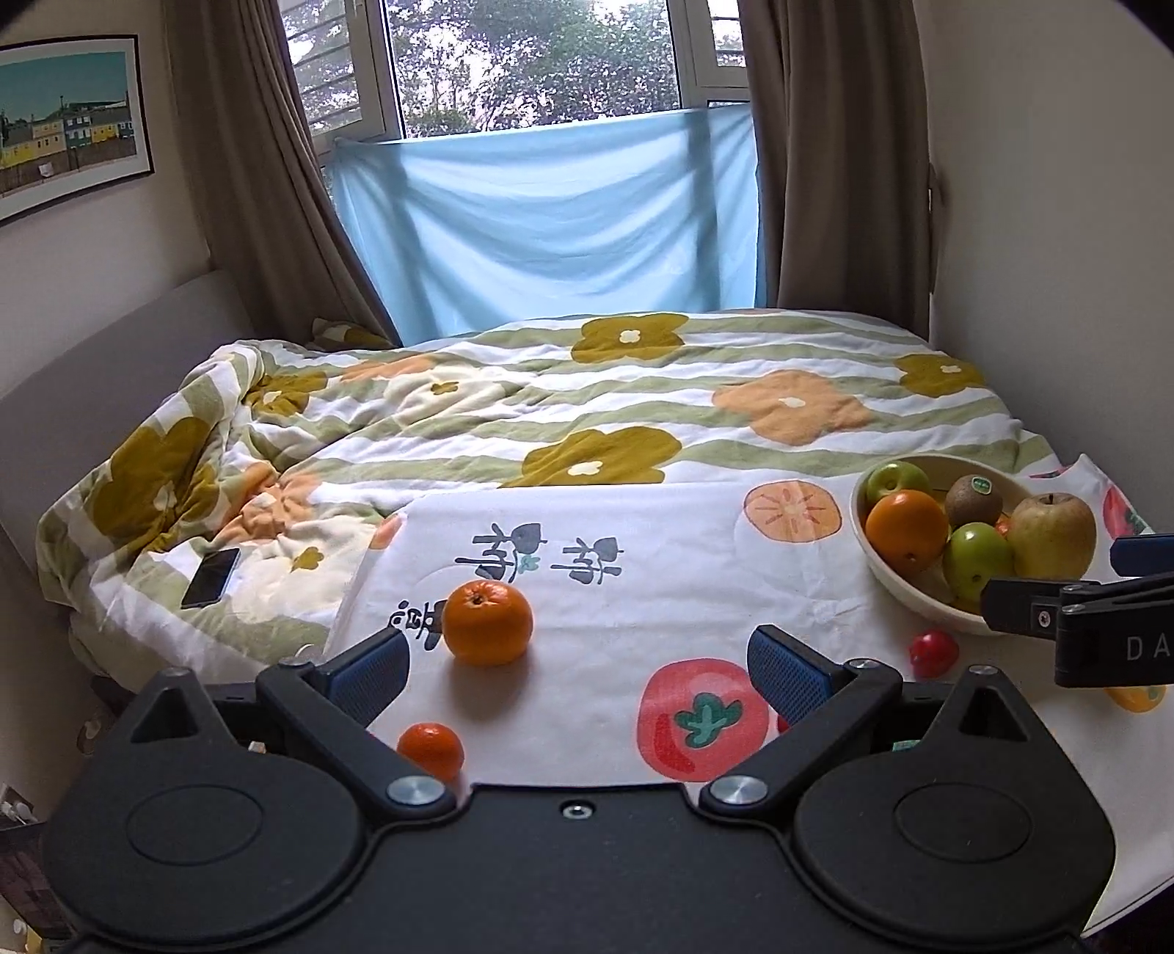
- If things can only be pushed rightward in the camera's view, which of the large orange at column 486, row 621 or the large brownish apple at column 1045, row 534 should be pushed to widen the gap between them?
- The large brownish apple.
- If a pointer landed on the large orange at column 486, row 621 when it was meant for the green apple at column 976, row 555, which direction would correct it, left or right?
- Right.
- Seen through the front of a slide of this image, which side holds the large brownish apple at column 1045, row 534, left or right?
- Right.
